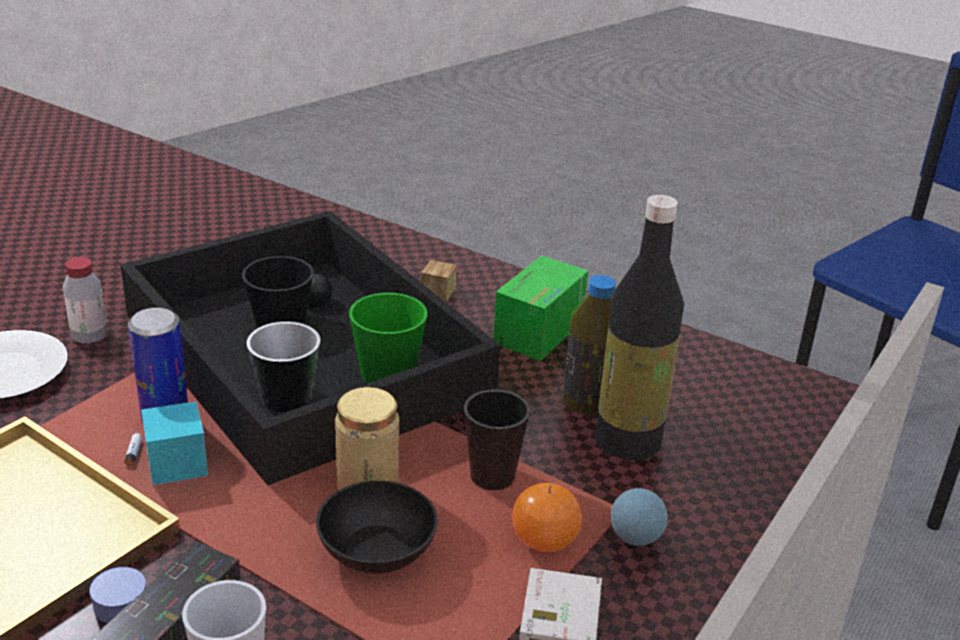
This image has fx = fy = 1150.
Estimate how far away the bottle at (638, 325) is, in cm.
119.9
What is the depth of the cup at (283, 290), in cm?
142.4
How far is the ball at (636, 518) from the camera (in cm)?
115.0
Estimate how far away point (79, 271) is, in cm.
138.2
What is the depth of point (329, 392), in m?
1.35
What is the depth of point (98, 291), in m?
1.41
